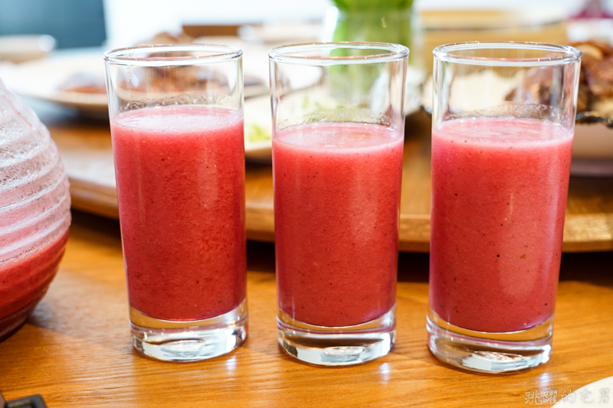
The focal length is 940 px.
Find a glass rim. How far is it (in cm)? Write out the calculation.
Position in the image: (498, 61)
Endpoints: (432, 52), (581, 55)
Apparent span = √((581 - 432)² + (55 - 52)²) = 149 px
Real span ≈ 5.9 cm
Distance = focal length · real span / apparent span = 940 · 5.9 / 149 = 37.2 cm
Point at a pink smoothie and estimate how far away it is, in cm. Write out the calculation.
Position in the image: (181, 209)
Endpoints: (174, 108), (189, 319)
Apparent span = √((189 - 174)² + (319 - 108)²) = 212 px
Real span ≈ 8.9 cm
Distance = focal length · real span / apparent span = 940 · 8.9 / 212 = 39.5 cm
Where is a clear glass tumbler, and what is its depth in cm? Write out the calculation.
Position in the image: (498, 199)
Endpoints: (486, 371), (509, 43)
Apparent span = √((509 - 486)² + (371 - 43)²) = 329 px
Real span ≈ 13.5 cm
Distance = focal length · real span / apparent span = 940 · 13.5 / 329 = 38.6 cm
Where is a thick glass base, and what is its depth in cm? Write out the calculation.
Position in the image: (489, 347)
Endpoints: (427, 342), (550, 351)
Apparent span = √((550 - 427)² + (351 - 342)²) = 123 px
Real span ≈ 5.2 cm
Distance = focal length · real span / apparent span = 940 · 5.2 / 123 = 39.7 cm
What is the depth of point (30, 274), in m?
0.404
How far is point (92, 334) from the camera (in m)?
0.432
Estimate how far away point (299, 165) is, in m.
0.384
